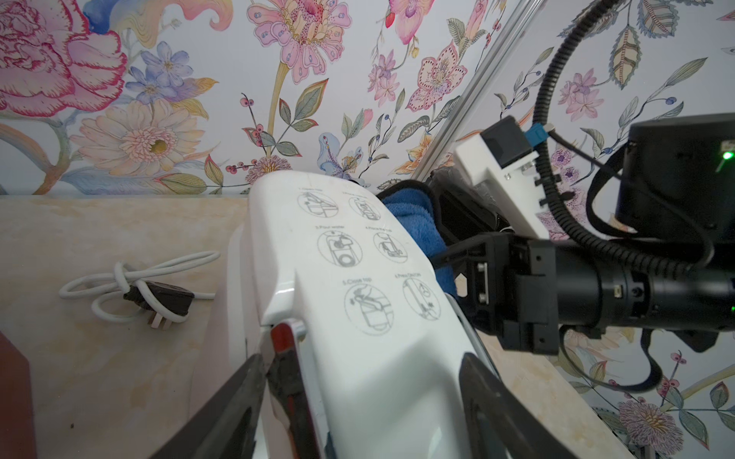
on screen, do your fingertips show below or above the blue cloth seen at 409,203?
In the picture, the fingertips are below the blue cloth seen at 409,203.
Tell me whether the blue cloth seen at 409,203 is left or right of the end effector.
My answer: right.
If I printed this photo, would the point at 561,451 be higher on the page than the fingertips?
No.
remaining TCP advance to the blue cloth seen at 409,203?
Roughly 15.3 cm.
